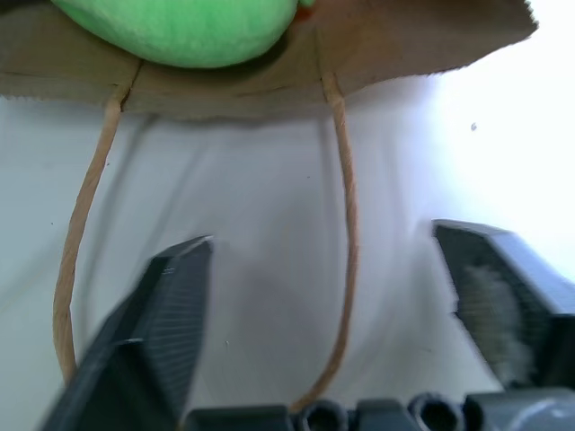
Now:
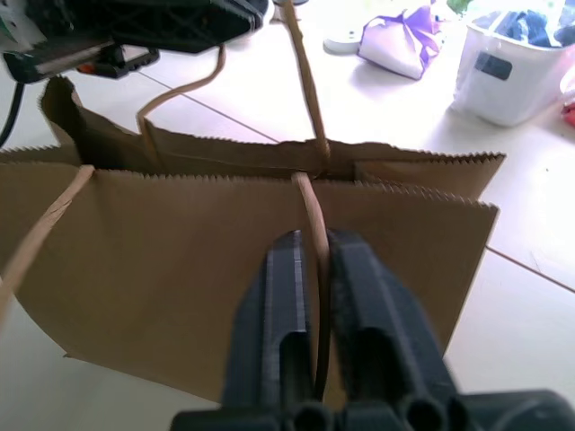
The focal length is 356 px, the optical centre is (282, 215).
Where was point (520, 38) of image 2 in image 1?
out of view
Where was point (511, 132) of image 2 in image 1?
out of view
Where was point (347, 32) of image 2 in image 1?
out of view
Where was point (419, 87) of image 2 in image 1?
out of view
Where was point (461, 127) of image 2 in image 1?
out of view
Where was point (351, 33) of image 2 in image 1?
out of view
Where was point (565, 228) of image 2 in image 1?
out of view
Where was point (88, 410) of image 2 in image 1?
out of view
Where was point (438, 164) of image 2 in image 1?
out of view
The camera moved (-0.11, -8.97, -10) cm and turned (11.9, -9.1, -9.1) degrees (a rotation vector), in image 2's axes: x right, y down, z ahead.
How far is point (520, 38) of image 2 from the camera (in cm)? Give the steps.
Match in image 1: out of view, so can't triangulate
Estimated depth ≈ 34.9 cm
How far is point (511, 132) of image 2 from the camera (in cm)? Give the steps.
Match in image 1: out of view, so can't triangulate
Estimated depth ≈ 38.0 cm
